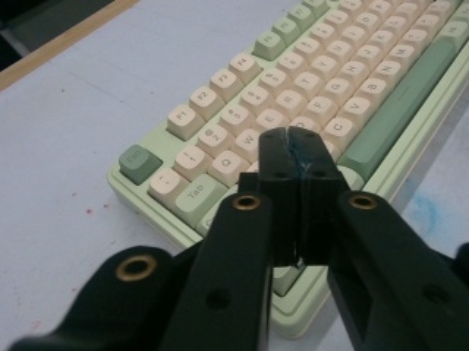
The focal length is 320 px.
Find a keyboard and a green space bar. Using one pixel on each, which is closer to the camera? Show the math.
Keyboard: pixel (355, 72), depth ≈ 19.8 cm
Green space bar: pixel (371, 144), depth ≈ 16.7 cm
Compare the depths: 16.7 < 19.8
Closer to the camera: green space bar
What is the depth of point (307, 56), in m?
0.214
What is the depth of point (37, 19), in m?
1.341
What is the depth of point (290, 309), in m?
0.133
